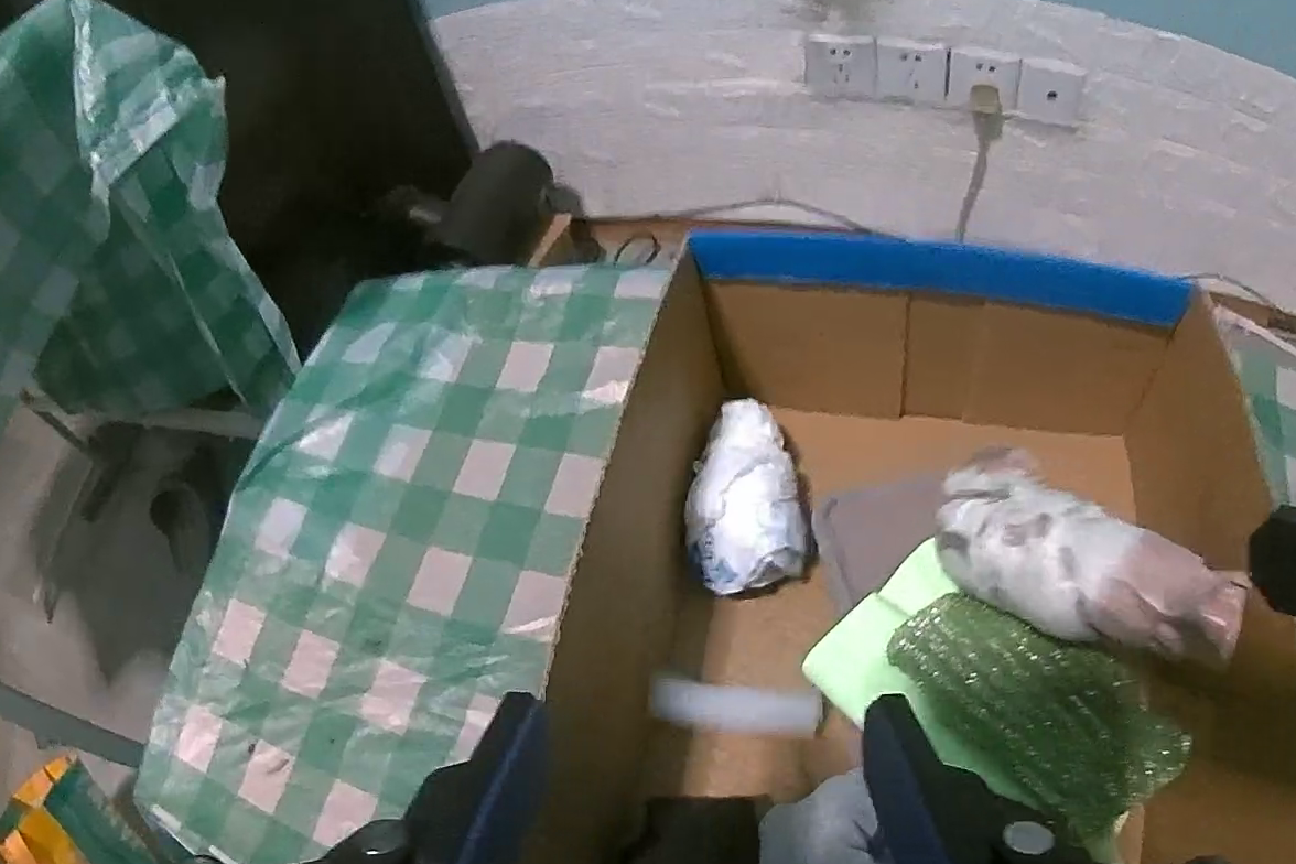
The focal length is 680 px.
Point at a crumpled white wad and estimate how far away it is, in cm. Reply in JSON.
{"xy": [747, 516], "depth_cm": 27.2}
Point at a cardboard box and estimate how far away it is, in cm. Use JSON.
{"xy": [596, 582], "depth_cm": 20.8}
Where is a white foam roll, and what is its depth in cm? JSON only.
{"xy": [734, 709], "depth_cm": 27.6}
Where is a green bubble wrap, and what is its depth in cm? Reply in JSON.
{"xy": [1026, 725], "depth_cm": 19.5}
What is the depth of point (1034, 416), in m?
0.309
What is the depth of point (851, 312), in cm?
28.3
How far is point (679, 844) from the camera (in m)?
0.214
